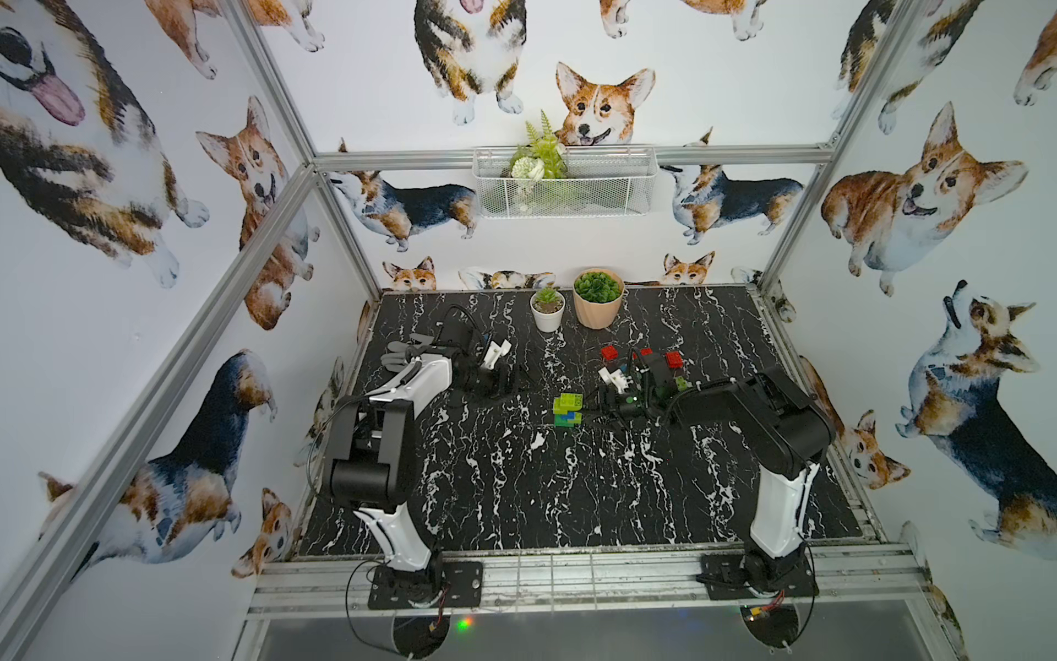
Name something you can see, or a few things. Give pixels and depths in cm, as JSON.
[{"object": "grey work glove", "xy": [394, 359], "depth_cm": 107.9}, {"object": "small white plant pot", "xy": [548, 306], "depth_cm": 109.9}, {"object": "large beige plant pot", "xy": [598, 293], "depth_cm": 107.1}]
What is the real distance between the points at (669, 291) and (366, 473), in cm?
98.8
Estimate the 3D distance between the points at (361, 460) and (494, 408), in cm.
50.5
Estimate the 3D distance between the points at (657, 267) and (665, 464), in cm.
59.1
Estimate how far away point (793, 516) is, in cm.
59.9
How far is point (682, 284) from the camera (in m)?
1.289
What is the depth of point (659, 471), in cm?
89.0
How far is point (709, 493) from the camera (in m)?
0.862
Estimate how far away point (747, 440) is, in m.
0.567
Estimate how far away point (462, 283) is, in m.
1.266
